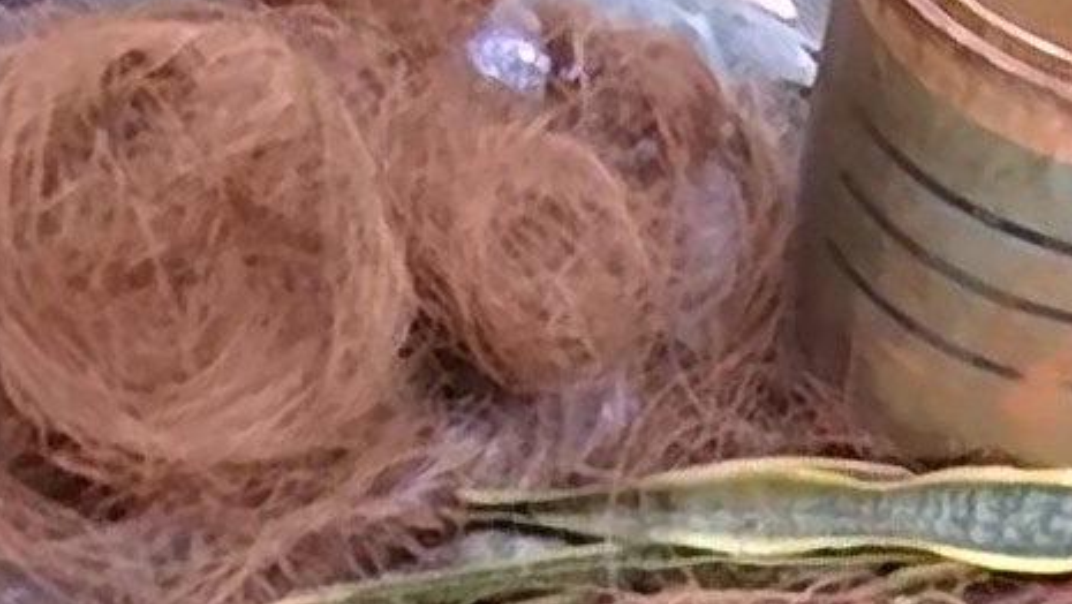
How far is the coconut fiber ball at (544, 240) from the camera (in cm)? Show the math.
Opposite edges: (530, 123), (530, 391)
Actual size ≈ 8.4 cm
Size in the image = 391 - 123 = 268 px
Focal length ≈ 1640 px
Distance from the camera = focal length × actual size / size in the image = 1640 × 8.4 / 268 = 51.4 cm
